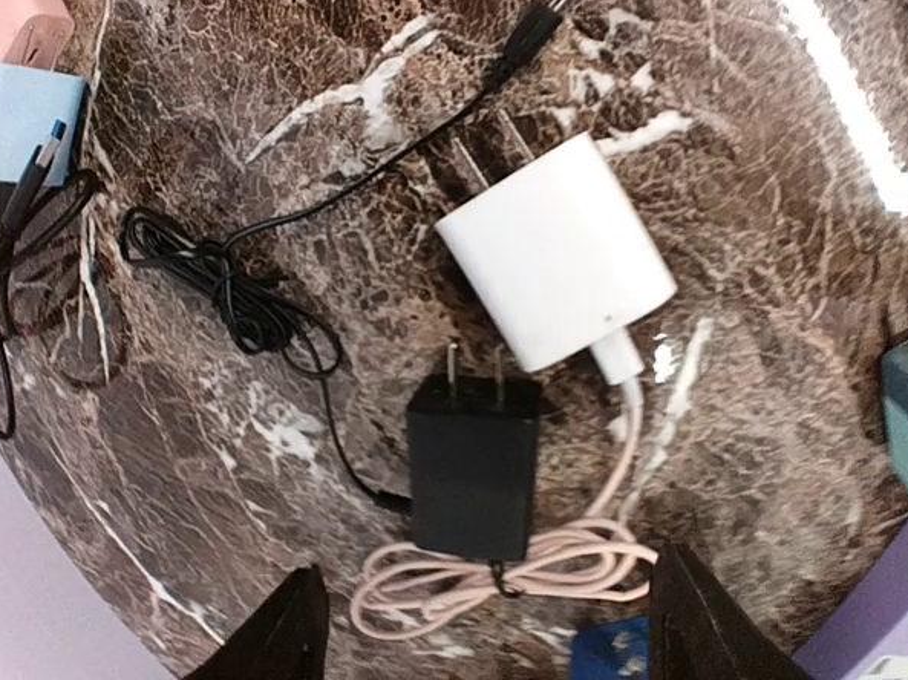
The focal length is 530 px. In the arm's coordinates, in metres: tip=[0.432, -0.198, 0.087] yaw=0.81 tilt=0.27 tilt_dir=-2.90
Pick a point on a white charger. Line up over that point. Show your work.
White charger: at (559, 258)
Going straight down, the gripper lands at: (501, 475)
Error right in the picture ≈ 0.013 m
Error up in the picture ≈ 0.058 m
Picture right, in the arm's axes = (cos(yaw), sin(yaw)) = (cos(0.81), sin(0.81)) = (0.689, 0.724)
Picture up, in the arm's axes = (-sin(yaw), cos(yaw)) = (-0.724, 0.689)
Move = error right × picture right + error up × picture up = 0.013 × (0.689, 0.724) + 0.058 × (-0.724, 0.689) = (-0.033, 0.049) m
Target = tip + move = (0.432, -0.198) + (-0.033, 0.049) = (0.399, -0.149) m
Length of the move = √((-0.033)² + 0.049²) = 0.059 m
Already lined up (within 0.02 m)? 0.059 ≥ 0.02, so no
